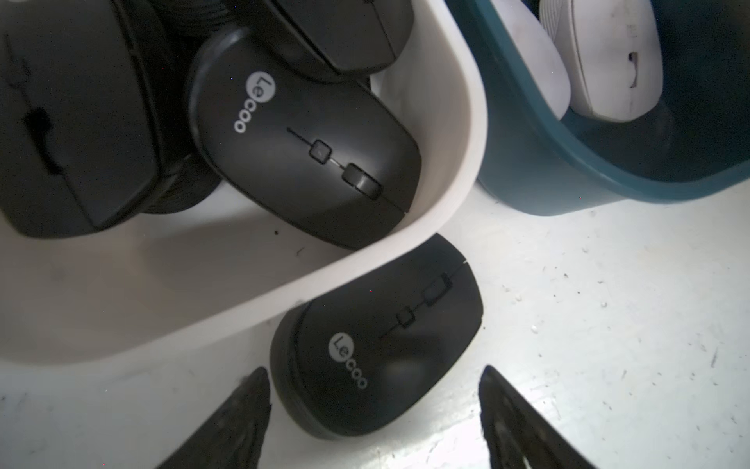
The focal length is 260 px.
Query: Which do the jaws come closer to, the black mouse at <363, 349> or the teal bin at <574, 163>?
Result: The black mouse.
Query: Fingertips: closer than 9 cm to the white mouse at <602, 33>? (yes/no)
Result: No.
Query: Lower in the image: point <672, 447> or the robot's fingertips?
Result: Point <672, 447>.
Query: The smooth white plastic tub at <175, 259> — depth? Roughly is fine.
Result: About 12 cm.
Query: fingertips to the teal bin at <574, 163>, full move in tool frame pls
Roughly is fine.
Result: Right by 6 cm, up by 7 cm and forward by 2 cm.
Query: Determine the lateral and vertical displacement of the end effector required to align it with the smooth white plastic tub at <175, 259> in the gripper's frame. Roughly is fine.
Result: Left by 9 cm and up by 2 cm.
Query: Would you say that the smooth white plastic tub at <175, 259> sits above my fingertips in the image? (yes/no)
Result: Yes.
